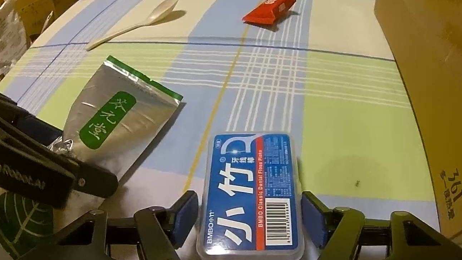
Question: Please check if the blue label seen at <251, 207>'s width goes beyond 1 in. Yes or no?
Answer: yes

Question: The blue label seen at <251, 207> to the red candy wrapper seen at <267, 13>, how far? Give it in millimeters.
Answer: 254

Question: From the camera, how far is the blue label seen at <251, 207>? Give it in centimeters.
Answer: 12.4

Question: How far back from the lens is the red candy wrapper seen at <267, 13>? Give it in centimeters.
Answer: 30.1

